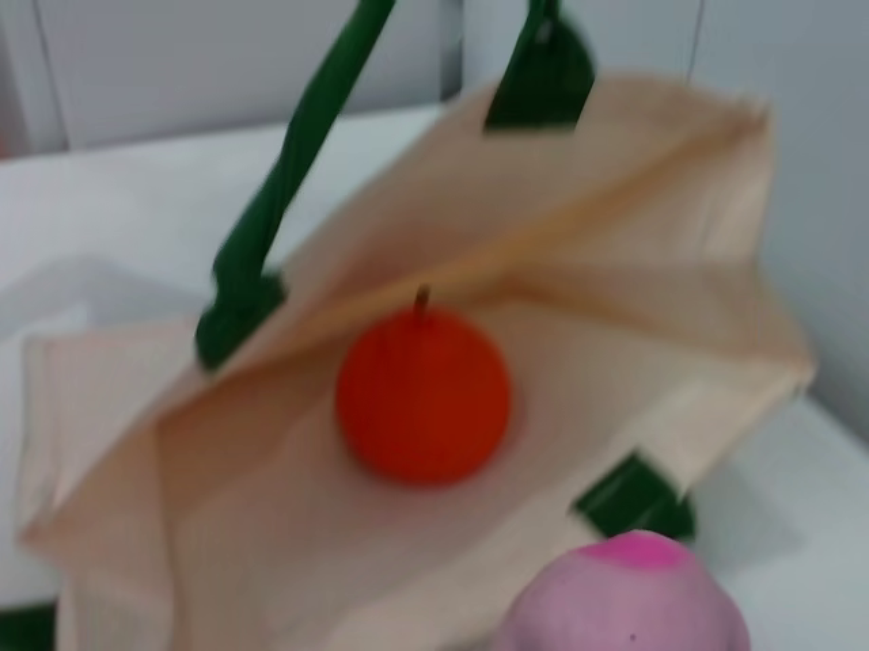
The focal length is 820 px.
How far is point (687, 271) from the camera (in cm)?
39.4
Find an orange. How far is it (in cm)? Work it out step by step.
Position in the image: (422, 395)
Edges: (360, 336), (486, 462)
Size in the image = √((486 − 360)² + (462 − 336)²) = 178 px
True size ≈ 8.5 cm
Distance from the camera = focal length × true size ÷ size in the image = 820 × 8.5 ÷ 178 = 39.2 cm
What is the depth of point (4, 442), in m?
0.428
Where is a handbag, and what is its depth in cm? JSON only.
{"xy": [637, 204], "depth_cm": 39.3}
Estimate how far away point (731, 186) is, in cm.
36.4
